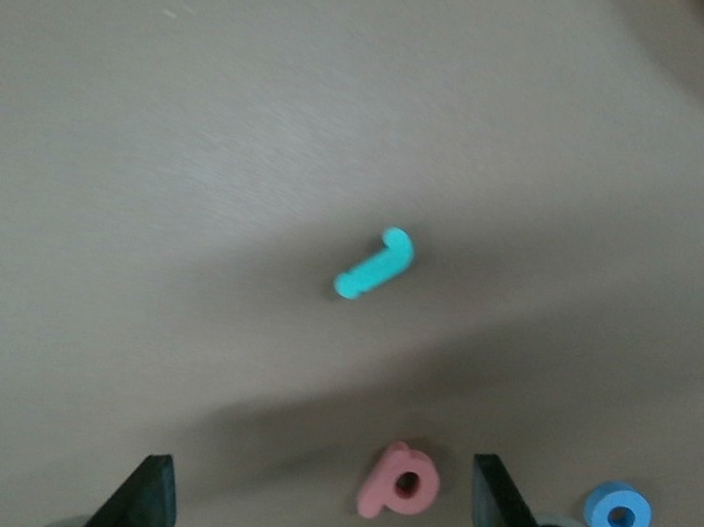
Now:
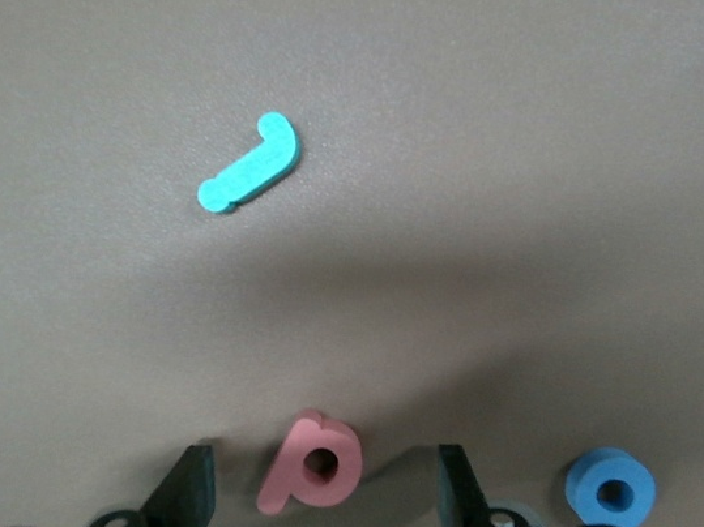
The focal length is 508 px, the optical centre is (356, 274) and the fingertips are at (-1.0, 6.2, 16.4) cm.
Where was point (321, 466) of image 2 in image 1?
[406, 485]
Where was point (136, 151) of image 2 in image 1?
[289, 249]
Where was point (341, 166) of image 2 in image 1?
[445, 268]
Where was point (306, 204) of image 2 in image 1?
[416, 293]
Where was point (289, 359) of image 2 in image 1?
[389, 404]
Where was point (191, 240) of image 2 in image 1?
[325, 315]
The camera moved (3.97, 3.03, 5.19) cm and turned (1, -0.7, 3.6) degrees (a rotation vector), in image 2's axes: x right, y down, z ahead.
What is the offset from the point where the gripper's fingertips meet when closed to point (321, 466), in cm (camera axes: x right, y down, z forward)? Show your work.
Same point in image 1: (406, 485)
Lens distortion: small
With the camera's turn undone = (406, 485) rotated by (-1, 0.7, -3.6) degrees = (426, 492)
Disparity in x = 426 - 321 = 105 px
Pixels from centre = 426 - 356 = 70 px
Depth = (focal length * move right - pixels from centre * move ahead) / disparity = (508 * 3.97 - 70 * 5.19) / 105 = (2016.76 - 363.3) / 105 = 1653.46 / 105 = 15.7 cm
Right of the camera = (x - centre x) * depth / focal length = (321 - 356) * 15.7 / 508 = -1.1 cm
Down from the camera = (y - centre y) * depth / focal length = (466 - 274) * 15.7 / 508 = 5.9 cm
Offset = (right, down, depth) - fingertips = (-1.1, 5.9, 15.7) - (-1.0, 6.2, 16.4) = (-0.1, -0.3, -0.7) cm
Is that point where the fingertips would close? yes
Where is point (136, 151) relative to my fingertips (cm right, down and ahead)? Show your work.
Same point in image 1: (289, 249)
Lens distortion: small
With the camera's turn undone = (289, 249) rotated by (-1, 0.7, -3.6) degrees = (294, 262)
Disparity in x = 294 - 136 = 158 px
Pixels from centre = 294 - 356 = -62 px
Depth = (focal length * move right - pixels from centre * move ahead) / disparity = (508 * 3.97 - (-62) * 5.19) / 158 = (2016.76 - (-321.78)) / 158 = 2338.54 / 158 = 14.8 cm
Right of the camera = (x - centre x) * depth / focal length = (136 - 356) * 14.8 / 508 = -6.4 cm
Down from the camera = (y - centre y) * depth / focal length = (151 - 274) * 14.8 / 508 = -3.6 cm
Offset = (right, down, depth) - fingertips = (-6.4, -3.6, 14.8) - (-1.0, 6.2, 16.4) = (-5.4, -9.8, -1.6) cm
Is that point where the fingertips would close? no
